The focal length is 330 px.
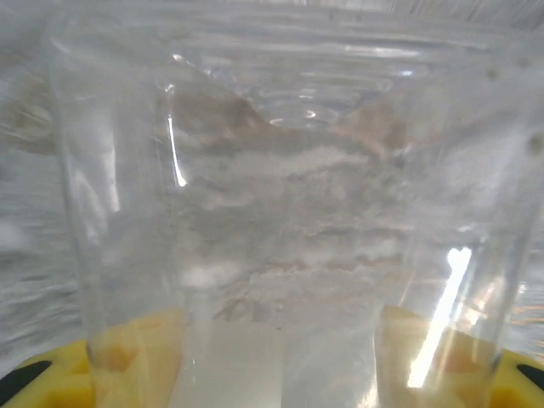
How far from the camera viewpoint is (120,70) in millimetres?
167

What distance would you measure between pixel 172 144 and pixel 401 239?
0.421 feet

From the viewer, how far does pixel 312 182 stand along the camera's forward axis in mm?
171

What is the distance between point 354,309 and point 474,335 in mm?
68

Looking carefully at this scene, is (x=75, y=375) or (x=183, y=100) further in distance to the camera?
(x=183, y=100)

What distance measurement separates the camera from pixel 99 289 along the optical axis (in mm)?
172

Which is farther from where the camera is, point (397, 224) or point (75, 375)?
point (397, 224)

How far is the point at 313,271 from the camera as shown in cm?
17.4

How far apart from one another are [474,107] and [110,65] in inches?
7.39

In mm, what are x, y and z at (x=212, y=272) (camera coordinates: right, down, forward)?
(-33, 35, 173)

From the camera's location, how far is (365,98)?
0.557 feet

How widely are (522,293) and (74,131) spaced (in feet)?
0.819

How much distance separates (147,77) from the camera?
16.7 cm

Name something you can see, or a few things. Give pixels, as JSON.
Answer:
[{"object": "clear bottle", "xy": [272, 212]}]

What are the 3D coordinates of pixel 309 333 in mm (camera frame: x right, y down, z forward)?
(18, 68, 176)

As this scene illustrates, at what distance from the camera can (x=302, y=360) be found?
0.176 metres

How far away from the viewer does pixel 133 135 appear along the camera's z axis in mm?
168
